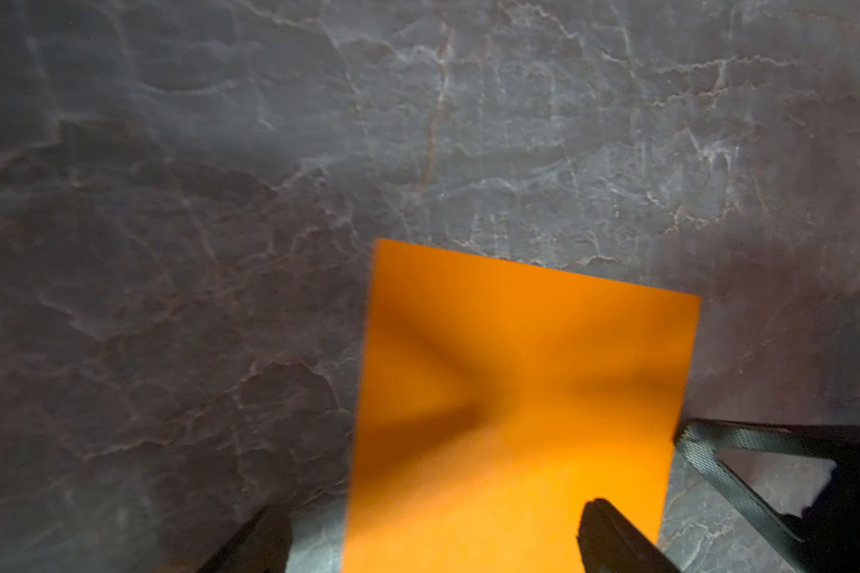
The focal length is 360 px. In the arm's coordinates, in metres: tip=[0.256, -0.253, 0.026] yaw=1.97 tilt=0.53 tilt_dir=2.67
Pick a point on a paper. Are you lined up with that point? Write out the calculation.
Paper: pixel (523, 379)
Going straight down, the gripper lands at: (411, 479)
Offset right in the picture ≈ 0.041 m
Offset up in the picture ≈ 0.025 m
Picture right, in the arm's axes = (cos(yaw), sin(yaw)) = (cos(1.97), sin(1.97)) = (-0.389, 0.921)
Picture up, in the arm's axes = (-sin(yaw), cos(yaw)) = (-0.921, -0.389)
Move = offset right · picture right + offset up · picture up = 0.041 · (-0.389, 0.921) + 0.025 · (-0.921, -0.389) = (-0.039, 0.028) m
New position = tip + move = (0.256, -0.253) + (-0.039, 0.028) = (0.217, -0.225) m
Length of the move = √((-0.039)² + 0.028²) = 0.048 m
Lined up (within 0.02 m)? 0.048 ≥ 0.02, so no
